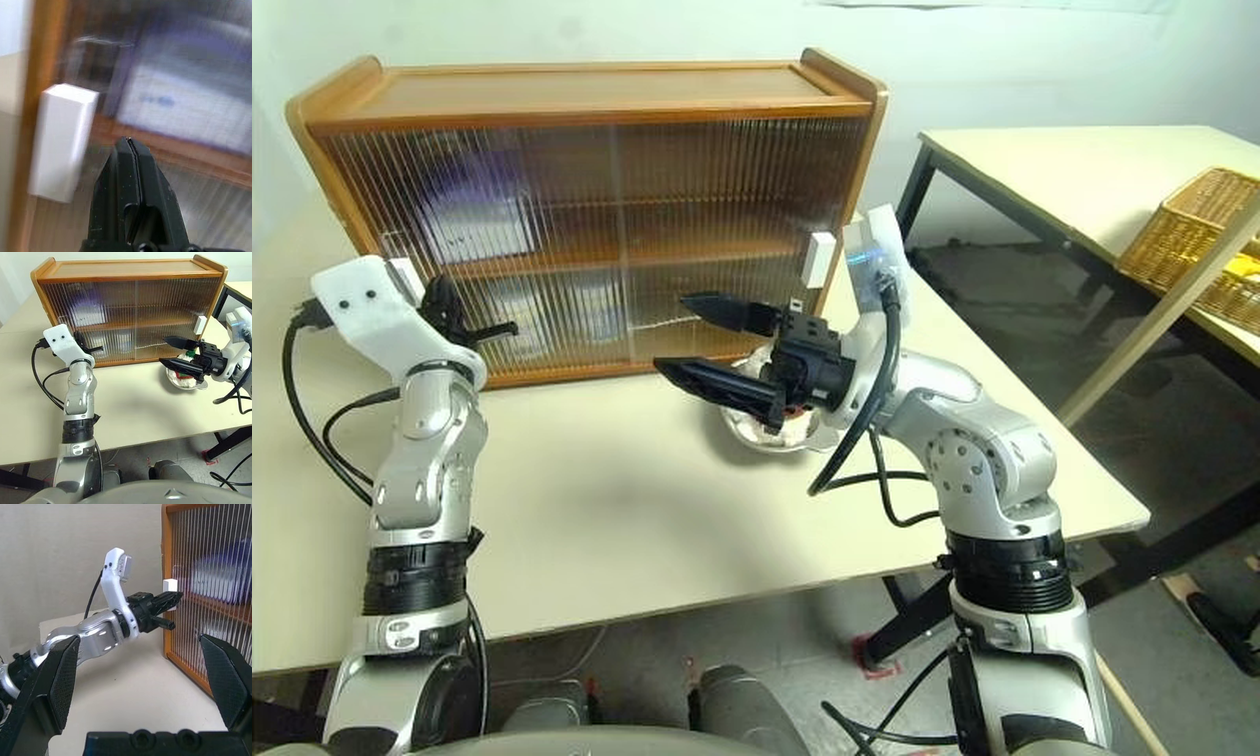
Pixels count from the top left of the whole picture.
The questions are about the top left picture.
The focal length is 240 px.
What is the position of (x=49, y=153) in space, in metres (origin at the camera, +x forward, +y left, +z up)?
(0.100, 0.033, -0.012)

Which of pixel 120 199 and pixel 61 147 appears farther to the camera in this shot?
pixel 61 147

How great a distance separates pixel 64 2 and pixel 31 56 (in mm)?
26

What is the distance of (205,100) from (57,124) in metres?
0.07

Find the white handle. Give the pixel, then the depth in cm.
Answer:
(61, 140), 9.7 cm

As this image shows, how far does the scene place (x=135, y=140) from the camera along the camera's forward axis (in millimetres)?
103

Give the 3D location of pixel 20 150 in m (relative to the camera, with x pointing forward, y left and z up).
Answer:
(0.107, 0.050, -0.012)

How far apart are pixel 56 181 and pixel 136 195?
4.8 centimetres

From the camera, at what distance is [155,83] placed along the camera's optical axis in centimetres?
11.5

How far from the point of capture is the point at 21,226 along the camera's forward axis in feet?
0.40

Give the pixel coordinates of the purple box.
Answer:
(200, 101)

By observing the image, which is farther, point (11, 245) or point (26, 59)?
point (11, 245)

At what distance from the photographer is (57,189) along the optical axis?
0.10 m

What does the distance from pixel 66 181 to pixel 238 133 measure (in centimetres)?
8.9

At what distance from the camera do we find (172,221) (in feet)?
0.22

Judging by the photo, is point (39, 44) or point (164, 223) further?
point (39, 44)

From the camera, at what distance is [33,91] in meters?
0.10

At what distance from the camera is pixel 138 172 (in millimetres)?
82

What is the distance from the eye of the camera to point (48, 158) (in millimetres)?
100
